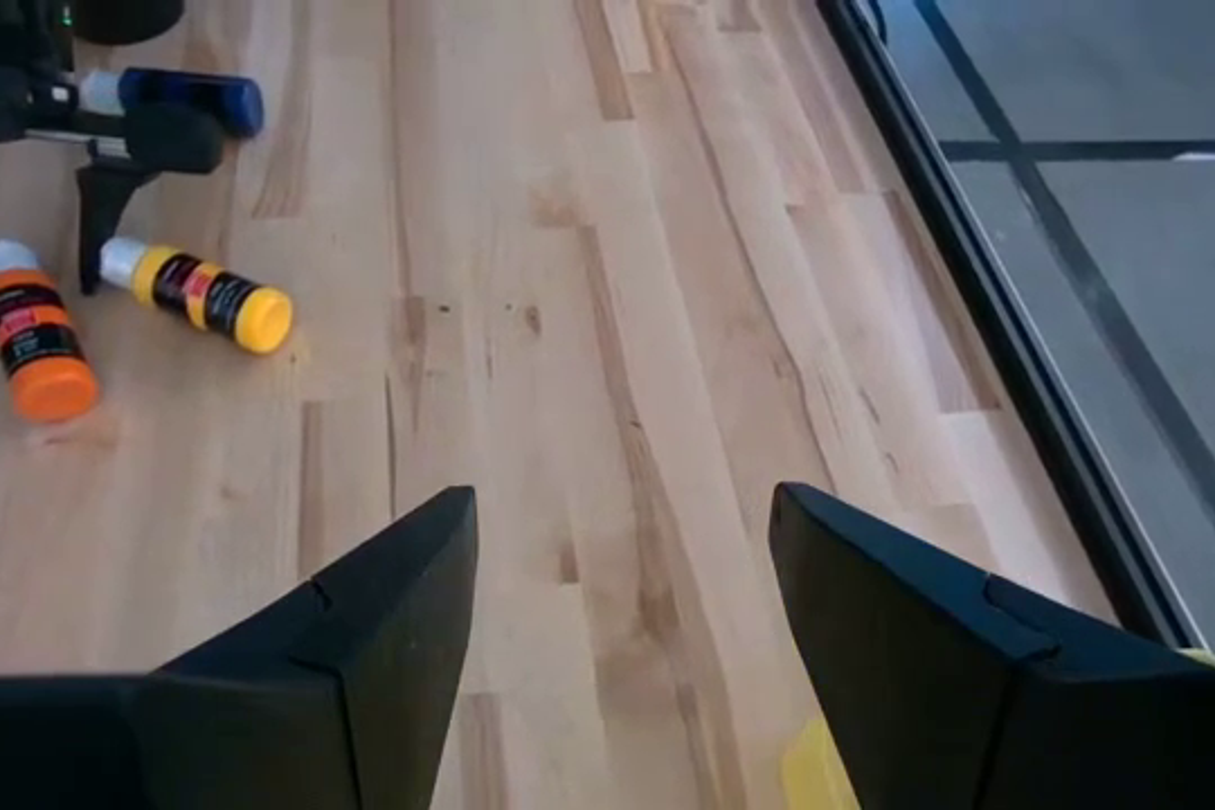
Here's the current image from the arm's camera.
After a pan to centre the orange tube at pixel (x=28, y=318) that goes twice as far as needed, on which side of centre does the orange tube end up, right or left?
Answer:
right
Where should a text box go to avoid covering the orange tube, right or left?
Answer:
right
Once the photo is flipped left to right, which side of the frame holds the yellow paint bottle at pixel (x=183, y=284), left or right?
Answer:
right
